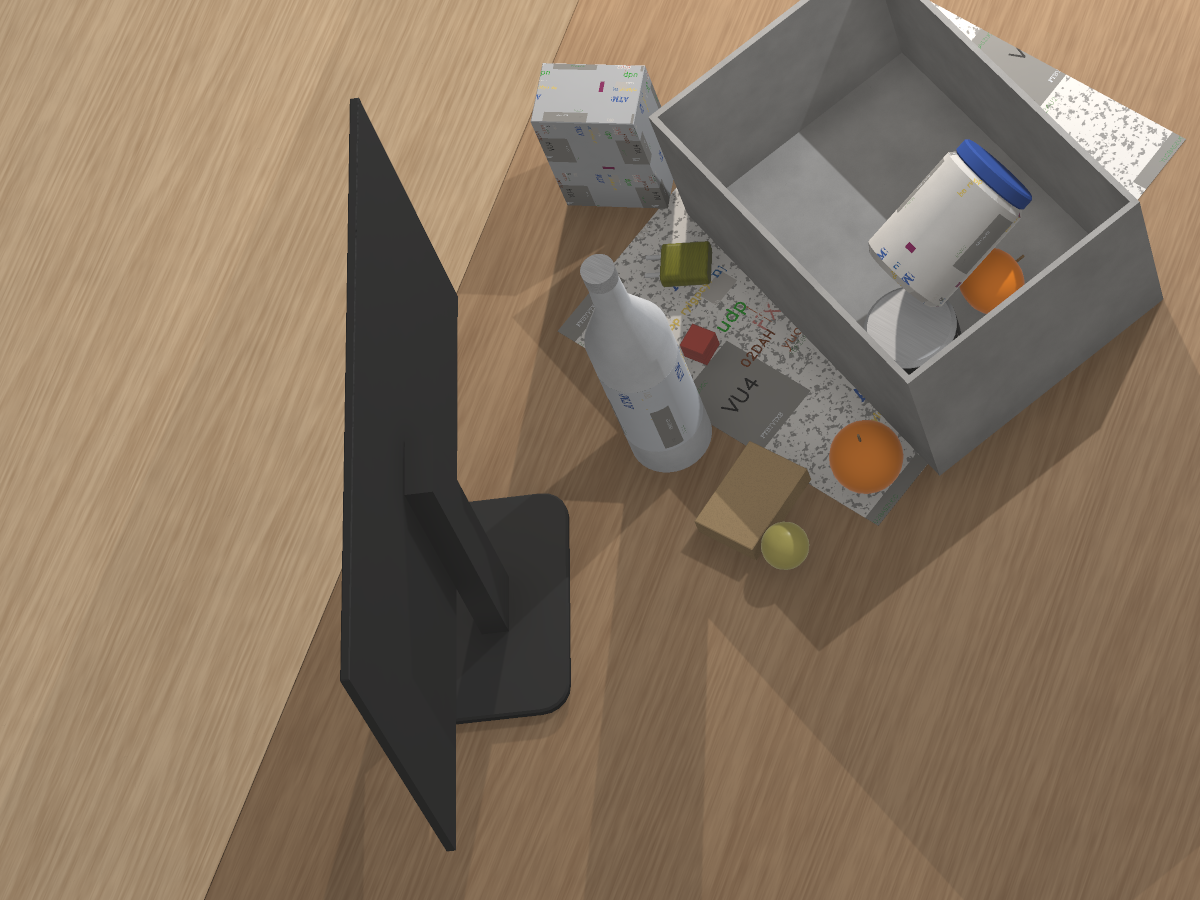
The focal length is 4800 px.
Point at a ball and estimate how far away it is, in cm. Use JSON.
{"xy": [785, 545], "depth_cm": 423.0}
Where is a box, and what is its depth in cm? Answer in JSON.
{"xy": [601, 135], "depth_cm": 437.2}
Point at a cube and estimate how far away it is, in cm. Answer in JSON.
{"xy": [699, 344], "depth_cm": 436.6}
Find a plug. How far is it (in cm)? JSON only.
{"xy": [684, 264], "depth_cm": 441.7}
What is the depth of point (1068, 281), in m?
4.181
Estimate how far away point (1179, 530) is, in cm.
419.6
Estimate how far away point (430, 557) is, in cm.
413.5
